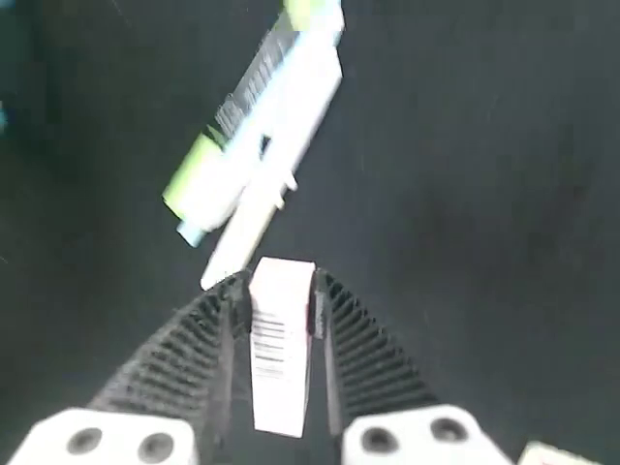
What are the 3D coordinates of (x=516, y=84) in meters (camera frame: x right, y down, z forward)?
(0.121, -0.081, 0.252)

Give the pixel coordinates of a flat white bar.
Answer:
[278,374]

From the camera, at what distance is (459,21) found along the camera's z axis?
24.7 cm

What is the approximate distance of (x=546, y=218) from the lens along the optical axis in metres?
0.26

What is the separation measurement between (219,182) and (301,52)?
81 mm

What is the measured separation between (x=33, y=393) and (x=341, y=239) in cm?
19.1

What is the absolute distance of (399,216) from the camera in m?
0.25

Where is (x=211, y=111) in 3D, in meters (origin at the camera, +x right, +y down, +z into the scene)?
(-0.051, -0.062, 0.239)

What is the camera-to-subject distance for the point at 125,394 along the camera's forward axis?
0.275 ft

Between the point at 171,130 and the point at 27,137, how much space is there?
0.243ft

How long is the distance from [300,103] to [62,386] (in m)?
0.20

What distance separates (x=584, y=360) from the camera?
268 millimetres

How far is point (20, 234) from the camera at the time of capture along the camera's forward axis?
9.25 inches

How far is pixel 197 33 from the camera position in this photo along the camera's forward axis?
235 mm

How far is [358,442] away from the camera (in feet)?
0.24
